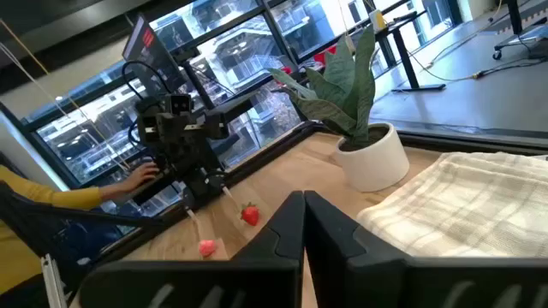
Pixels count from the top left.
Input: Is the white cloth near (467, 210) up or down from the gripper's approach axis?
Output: down
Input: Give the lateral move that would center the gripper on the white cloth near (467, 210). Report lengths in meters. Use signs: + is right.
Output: 0.179
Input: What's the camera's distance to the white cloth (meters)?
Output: 0.281
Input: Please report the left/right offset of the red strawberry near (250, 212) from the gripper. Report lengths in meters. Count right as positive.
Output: -0.066
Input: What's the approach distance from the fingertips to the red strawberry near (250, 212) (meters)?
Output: 0.354
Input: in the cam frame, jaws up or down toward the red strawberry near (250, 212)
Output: down
